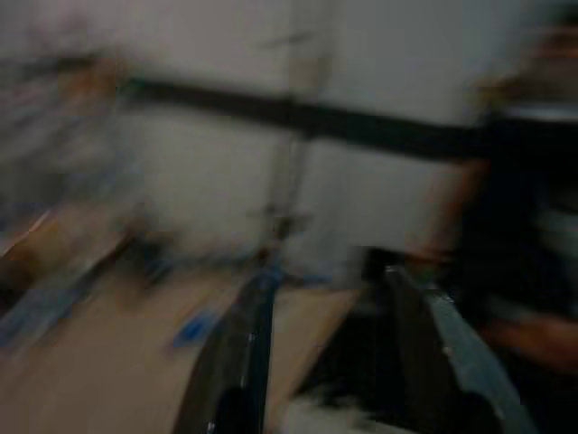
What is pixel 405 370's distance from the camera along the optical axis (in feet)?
0.301

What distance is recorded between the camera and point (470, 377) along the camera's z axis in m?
0.065

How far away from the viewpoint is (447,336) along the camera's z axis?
0.072 metres

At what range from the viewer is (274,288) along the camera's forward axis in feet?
0.284

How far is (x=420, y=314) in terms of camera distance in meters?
0.082

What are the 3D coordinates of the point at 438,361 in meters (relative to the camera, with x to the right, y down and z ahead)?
(0.029, 0.029, 0.072)

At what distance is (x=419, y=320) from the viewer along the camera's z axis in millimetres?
82

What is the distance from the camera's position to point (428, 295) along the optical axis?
0.273ft

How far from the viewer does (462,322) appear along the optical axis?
0.088 meters

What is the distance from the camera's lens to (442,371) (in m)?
0.071
